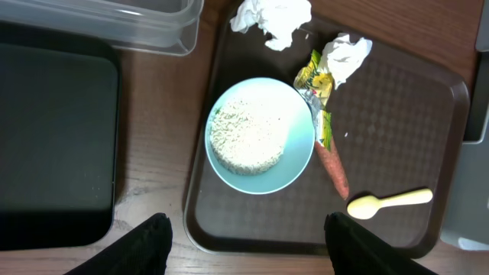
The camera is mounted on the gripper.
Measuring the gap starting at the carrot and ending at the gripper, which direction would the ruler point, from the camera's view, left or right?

left

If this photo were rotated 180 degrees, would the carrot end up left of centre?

yes

